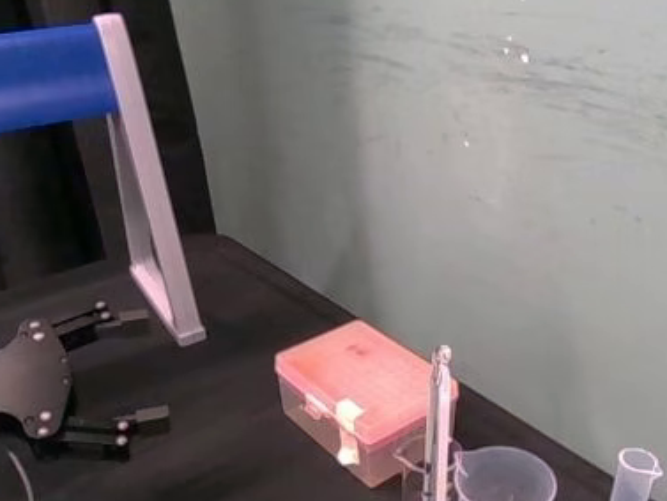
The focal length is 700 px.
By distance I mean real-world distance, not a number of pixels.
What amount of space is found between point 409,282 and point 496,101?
339 millimetres

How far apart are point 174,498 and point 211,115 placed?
1086 mm

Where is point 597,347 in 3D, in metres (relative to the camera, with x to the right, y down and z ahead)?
(0.304, 0.112, 0.783)

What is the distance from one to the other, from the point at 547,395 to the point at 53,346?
2.128 feet

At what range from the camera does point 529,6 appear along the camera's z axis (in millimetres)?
736

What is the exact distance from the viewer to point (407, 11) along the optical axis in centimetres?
89.3

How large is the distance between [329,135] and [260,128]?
0.228m

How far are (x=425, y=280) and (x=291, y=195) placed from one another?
364 mm

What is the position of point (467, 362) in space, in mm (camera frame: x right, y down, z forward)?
(196, 163, 999)

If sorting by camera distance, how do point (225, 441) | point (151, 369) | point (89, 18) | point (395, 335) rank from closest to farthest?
point (225, 441)
point (151, 369)
point (89, 18)
point (395, 335)

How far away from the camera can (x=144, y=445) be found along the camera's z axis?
20.78 inches

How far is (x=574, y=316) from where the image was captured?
0.800 metres

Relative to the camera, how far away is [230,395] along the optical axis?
0.578 metres

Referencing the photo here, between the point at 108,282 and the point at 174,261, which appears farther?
the point at 108,282

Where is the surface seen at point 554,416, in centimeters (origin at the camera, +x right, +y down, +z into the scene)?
(28.7, 21.5, 87.5)

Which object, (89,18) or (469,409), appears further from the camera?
(89,18)

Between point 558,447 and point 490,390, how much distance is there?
0.482 meters

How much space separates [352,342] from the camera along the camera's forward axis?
53.9cm

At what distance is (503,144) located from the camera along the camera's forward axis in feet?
2.684

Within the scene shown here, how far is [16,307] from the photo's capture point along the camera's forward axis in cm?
74.1

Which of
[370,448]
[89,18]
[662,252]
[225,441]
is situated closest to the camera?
[370,448]

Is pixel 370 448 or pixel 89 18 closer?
pixel 370 448

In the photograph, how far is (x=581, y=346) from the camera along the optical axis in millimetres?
801
